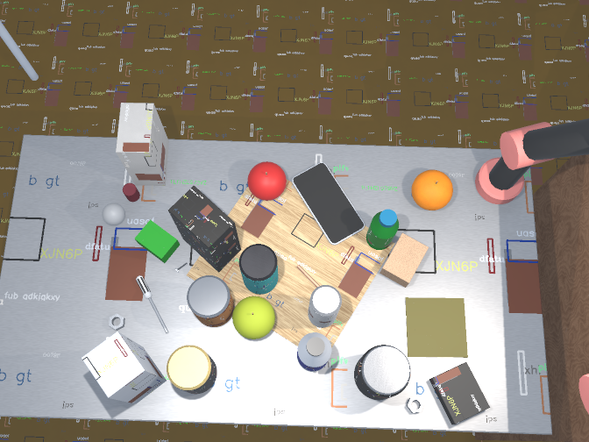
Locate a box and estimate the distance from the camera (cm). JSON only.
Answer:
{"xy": [206, 228], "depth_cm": 111.7}

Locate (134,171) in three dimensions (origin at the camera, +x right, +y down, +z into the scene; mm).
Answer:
(-298, -92, 1257)

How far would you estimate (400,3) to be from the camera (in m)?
2.53

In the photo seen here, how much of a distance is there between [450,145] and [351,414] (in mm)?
1381

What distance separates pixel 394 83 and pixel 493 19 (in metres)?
0.46

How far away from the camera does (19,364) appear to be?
122.1 centimetres

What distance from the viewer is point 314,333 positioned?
1142mm

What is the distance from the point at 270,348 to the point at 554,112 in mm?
1635

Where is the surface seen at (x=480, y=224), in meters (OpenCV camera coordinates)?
(0.361, 0.006, 1.312)

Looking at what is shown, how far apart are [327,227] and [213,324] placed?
28.4cm

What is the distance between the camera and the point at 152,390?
3.935 feet

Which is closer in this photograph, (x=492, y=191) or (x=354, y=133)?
(x=492, y=191)

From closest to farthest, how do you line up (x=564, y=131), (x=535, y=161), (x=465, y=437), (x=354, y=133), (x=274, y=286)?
(x=564, y=131)
(x=535, y=161)
(x=274, y=286)
(x=465, y=437)
(x=354, y=133)

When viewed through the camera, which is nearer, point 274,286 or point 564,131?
point 564,131

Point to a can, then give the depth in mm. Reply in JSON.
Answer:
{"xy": [324, 305], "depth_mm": 1122}

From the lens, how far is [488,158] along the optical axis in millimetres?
1354

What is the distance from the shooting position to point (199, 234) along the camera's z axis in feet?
3.65

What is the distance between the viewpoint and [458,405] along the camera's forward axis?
3.877 ft

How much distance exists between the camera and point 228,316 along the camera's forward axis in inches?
47.58

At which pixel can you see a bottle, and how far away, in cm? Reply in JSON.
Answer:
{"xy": [382, 230], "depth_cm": 119.5}
